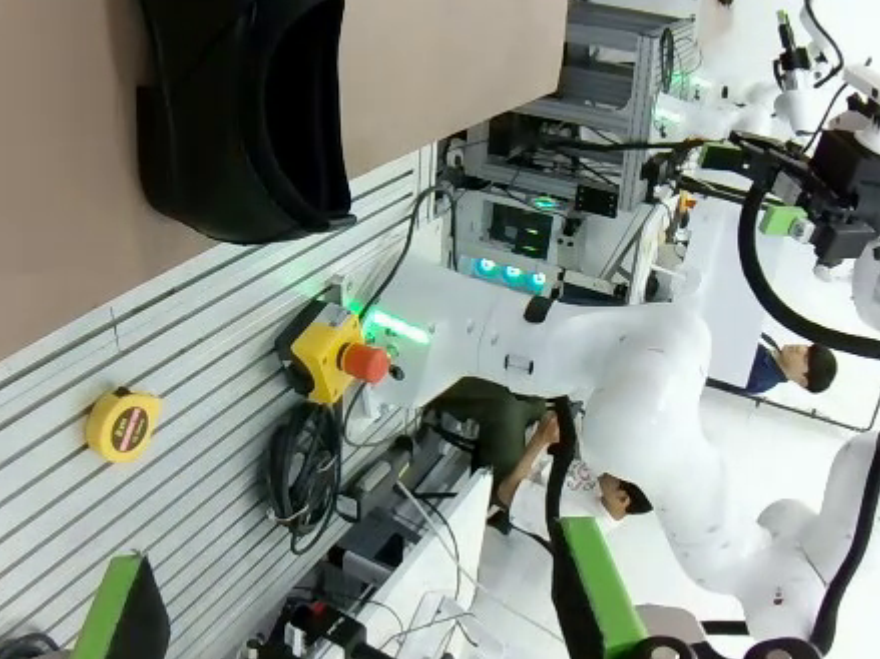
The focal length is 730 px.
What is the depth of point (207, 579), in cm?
77.6
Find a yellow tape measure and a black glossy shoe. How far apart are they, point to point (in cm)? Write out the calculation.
Yellow tape measure: pixel (117, 429), depth ≈ 55.9 cm
Black glossy shoe: pixel (243, 9), depth ≈ 26.3 cm
Offset in the image plane ≈ 24.2 cm
Depth offset = 55.9 − 26.3 = 29.6 cm
Total distance = √(offset in the image plane² + depth offset²) = √(24.2² + 29.6²) = 38.2 cm
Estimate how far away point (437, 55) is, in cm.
56.4
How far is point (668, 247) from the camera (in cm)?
244.5
